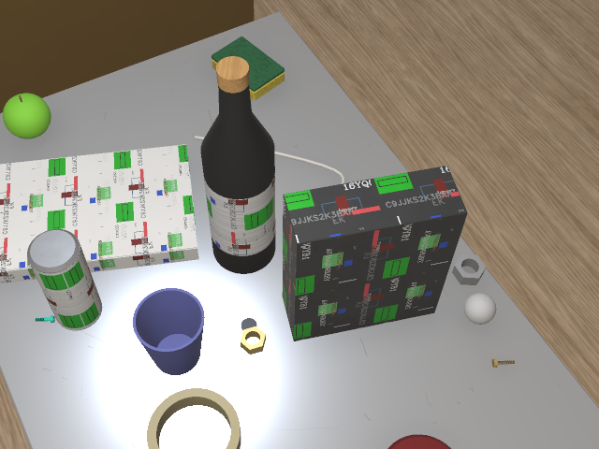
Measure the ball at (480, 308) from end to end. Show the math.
Actual span ≈ 3.5 cm
Edges: (480, 293), (480, 324)
Span in pixels = 324 - 293 = 31 px
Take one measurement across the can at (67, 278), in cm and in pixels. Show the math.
Actual span ≈ 5.0 cm
Edges: (43, 290), (88, 269)
Span in pixels = sqrt((88 - 43)^2 + (290 - 269)^2) = 50 px
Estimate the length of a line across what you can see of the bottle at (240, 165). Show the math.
Actual span ≈ 7.3 cm
Edges: (202, 165), (274, 165)
Span in pixels = 274 - 202 = 72 px
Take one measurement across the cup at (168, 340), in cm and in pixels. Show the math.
Actual span ≈ 9.6 cm
Edges: (168, 288), (168, 374)
Span in pixels = 374 - 288 = 86 px
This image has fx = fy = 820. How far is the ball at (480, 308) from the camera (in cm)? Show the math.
Distance = focal length * actual span / span in pixels = 820 * 3.5 / 31 = 92.6 cm
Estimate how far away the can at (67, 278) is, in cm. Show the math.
Distance = focal length * actual span / span in pixels = 820 * 5.0 / 50 = 82.0 cm
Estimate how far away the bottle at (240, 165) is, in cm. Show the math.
Distance = focal length * actual span / span in pixels = 820 * 7.3 / 72 = 83.1 cm
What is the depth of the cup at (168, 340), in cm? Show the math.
Distance = focal length * actual span / span in pixels = 820 * 9.6 / 86 = 91.5 cm
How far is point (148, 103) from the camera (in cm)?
111.9
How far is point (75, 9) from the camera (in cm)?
117.6
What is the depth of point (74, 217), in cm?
97.8
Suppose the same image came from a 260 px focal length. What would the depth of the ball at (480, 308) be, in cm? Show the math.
Distance = focal length * actual span / span in pixels = 260 * 3.5 / 31 = 29.4 cm
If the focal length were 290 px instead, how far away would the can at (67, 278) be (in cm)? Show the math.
Distance = focal length * actual span / span in pixels = 290 * 5.0 / 50 = 29.0 cm
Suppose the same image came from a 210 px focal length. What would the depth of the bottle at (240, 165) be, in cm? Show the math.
Distance = focal length * actual span / span in pixels = 210 * 7.3 / 72 = 21.3 cm
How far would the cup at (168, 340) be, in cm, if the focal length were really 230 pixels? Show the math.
Distance = focal length * actual span / span in pixels = 230 * 9.6 / 86 = 25.7 cm
